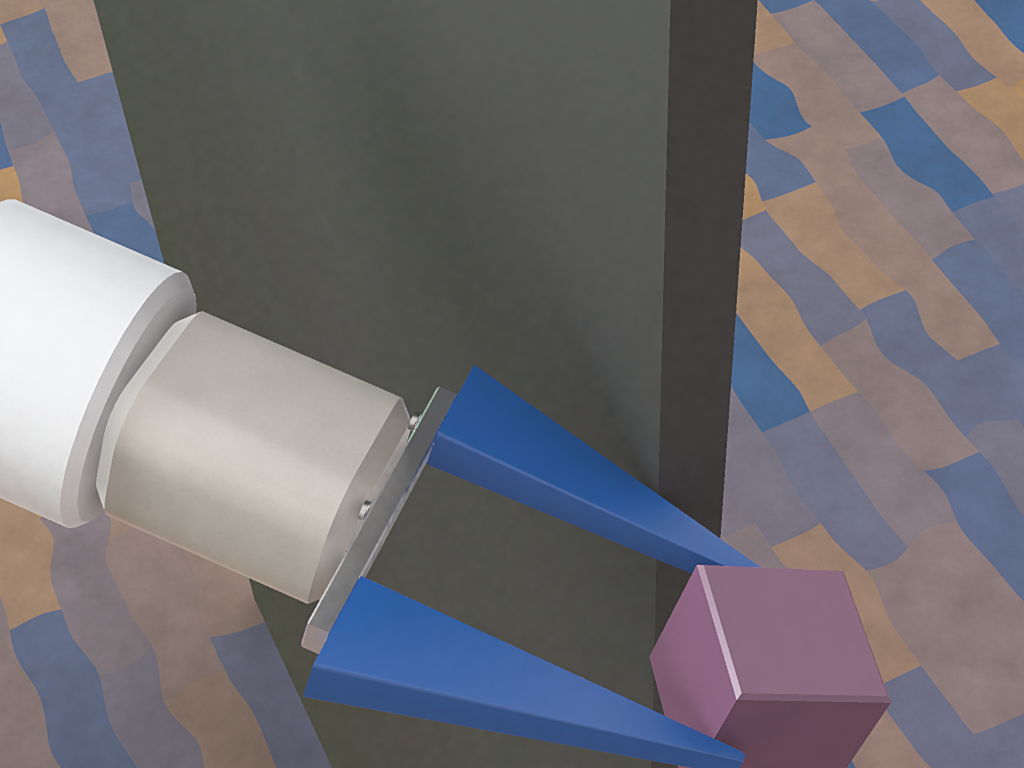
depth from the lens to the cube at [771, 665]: about 43.8 cm
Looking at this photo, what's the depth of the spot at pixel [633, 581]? about 54.4 cm
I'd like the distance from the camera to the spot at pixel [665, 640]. about 47.1 cm
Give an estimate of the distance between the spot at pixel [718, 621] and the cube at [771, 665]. about 1.6 cm
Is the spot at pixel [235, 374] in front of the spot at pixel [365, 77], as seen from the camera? yes
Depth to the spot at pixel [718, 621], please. about 44.4 cm
